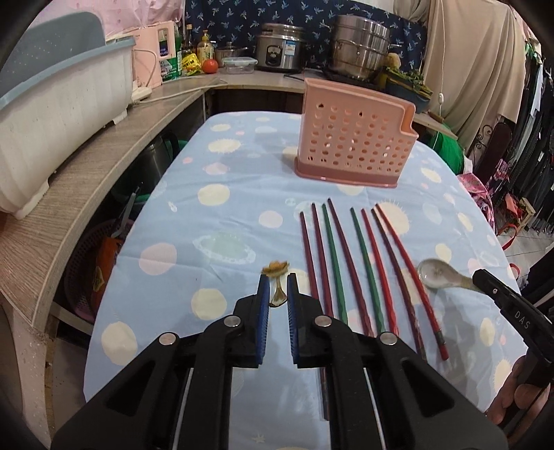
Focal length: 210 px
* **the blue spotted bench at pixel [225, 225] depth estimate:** 25.2 cm
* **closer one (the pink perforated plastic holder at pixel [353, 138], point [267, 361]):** Point [267, 361]
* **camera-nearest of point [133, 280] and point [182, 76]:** Point [133, 280]
